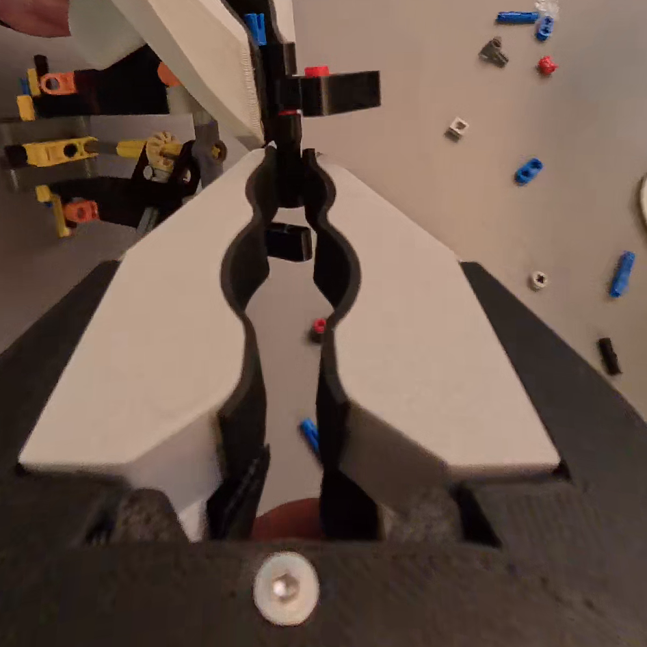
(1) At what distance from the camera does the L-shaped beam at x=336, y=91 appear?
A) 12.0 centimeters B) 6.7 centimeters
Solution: A
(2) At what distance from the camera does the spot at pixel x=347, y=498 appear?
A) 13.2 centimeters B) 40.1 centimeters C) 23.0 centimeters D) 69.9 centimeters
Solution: C
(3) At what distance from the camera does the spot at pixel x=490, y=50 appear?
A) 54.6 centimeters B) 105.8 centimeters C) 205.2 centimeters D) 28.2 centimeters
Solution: D
